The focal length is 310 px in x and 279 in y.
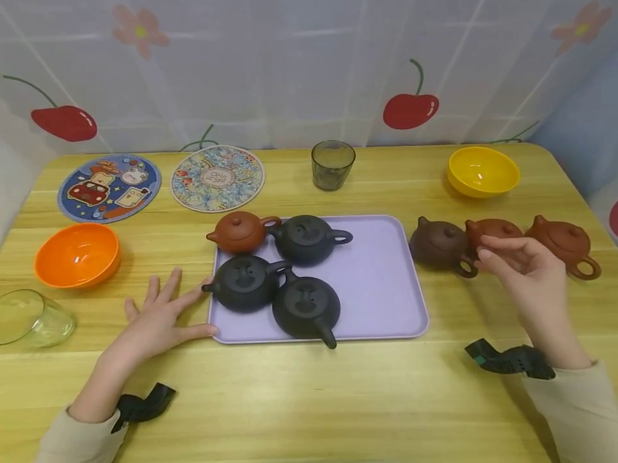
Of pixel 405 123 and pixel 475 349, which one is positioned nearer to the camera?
pixel 475 349

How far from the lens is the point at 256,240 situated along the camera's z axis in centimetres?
45.7

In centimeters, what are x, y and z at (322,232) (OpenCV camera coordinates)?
(1.9, 0.1, 45.2)

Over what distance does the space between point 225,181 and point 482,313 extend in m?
0.478

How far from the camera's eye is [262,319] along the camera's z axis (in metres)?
0.432

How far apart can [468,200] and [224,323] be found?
47.0cm

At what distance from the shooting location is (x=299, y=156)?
61.6 cm

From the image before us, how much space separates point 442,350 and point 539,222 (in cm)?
26.5

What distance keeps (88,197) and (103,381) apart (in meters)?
0.382

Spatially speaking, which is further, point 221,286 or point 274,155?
point 274,155

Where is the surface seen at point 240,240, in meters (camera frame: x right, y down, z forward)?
(-0.101, 0.014, 0.443)

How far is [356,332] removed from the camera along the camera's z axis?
428 millimetres

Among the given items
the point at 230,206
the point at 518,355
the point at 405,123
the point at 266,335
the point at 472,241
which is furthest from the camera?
the point at 405,123

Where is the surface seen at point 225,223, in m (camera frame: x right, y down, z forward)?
(-0.124, -0.012, 0.448)

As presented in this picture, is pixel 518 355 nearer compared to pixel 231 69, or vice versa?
pixel 518 355

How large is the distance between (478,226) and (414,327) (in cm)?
19.1

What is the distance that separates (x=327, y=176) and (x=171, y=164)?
12.16 inches

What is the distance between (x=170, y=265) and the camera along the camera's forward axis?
47.3cm

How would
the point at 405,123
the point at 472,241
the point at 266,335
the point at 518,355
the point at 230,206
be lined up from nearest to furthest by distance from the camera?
1. the point at 518,355
2. the point at 266,335
3. the point at 472,241
4. the point at 230,206
5. the point at 405,123

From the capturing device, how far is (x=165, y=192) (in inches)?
21.57

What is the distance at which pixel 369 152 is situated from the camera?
2.059 feet

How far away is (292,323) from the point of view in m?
0.393

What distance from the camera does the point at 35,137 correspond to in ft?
1.711
